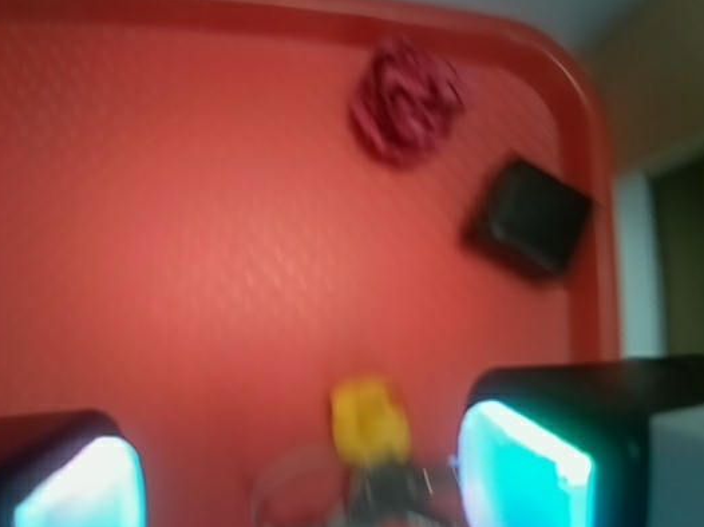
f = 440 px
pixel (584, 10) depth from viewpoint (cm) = 21
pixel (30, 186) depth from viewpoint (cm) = 18
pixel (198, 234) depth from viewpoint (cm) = 19
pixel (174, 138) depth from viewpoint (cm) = 19
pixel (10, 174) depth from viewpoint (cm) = 18
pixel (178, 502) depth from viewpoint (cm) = 17
